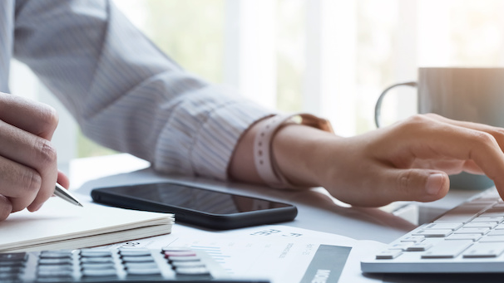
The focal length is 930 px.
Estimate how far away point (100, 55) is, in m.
0.812
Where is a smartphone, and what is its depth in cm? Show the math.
Position in the image: (197, 205)
Edges: (91, 192), (294, 217)
Apparent size = sqrt((294 - 91)**2 + (217 - 192)**2) = 205 px
Real size ~ 12.6 cm
Distance = focal length * real size / apparent size = 930 * 12.6 / 205 = 57.2 cm
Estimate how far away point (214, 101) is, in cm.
74.2
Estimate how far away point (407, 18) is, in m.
0.992
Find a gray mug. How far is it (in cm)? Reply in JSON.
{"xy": [472, 102], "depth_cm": 66.9}
